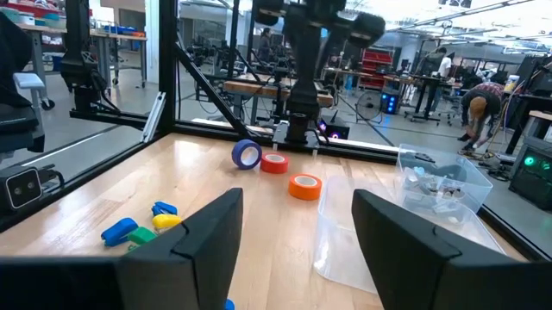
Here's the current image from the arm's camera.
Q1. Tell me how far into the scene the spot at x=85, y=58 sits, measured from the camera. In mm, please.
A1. It's 728 millimetres away.

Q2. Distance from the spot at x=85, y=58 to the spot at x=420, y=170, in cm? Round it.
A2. About 88 centimetres apart.

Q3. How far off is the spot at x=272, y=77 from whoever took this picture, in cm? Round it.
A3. Looks like 187 centimetres.

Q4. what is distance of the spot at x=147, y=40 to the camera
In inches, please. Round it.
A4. I'd say 168 inches.

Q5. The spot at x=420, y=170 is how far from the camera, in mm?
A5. About 630 millimetres.

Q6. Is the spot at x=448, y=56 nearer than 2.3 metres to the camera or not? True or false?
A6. false

